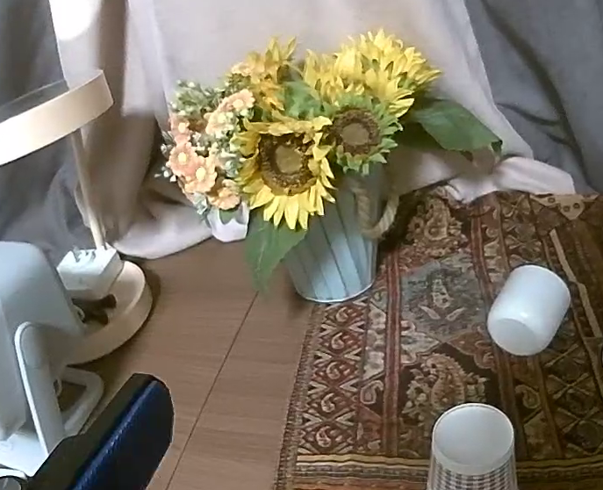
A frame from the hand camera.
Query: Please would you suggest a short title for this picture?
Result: Floral Display with Two Cups
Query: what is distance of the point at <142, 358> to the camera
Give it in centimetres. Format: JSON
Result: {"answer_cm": 57.8}
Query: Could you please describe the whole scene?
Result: A pale blue bucket-style vase of sunflowers and peach-coloured flowers stands where a wooden floor meets a patterned rug, with pale and grey fabric hanging behind it. Two cups are on the rug, one of them lying on its side. A lamp with a round base and a white device are on the left.
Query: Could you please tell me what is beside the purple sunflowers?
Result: The sunflowers are yellow; peach-coloured flowers are beside them.
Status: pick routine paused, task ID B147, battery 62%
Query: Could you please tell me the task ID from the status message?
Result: B147
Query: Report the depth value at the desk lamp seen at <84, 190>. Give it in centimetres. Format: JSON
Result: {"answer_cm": 68.3}
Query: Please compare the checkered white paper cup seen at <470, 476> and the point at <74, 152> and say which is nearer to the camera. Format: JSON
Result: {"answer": "checkered white paper cup seen at <470, 476>"}
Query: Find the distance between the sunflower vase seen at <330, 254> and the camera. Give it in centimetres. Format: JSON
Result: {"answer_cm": 55.2}
